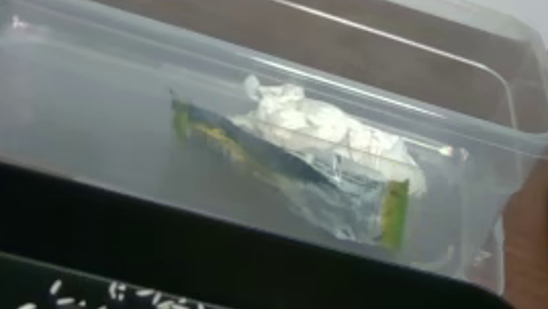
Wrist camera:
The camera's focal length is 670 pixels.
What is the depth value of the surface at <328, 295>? 28.9 cm
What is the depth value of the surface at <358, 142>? 28.3 cm
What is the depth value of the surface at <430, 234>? 31.6 cm
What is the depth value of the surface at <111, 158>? 32.2 cm
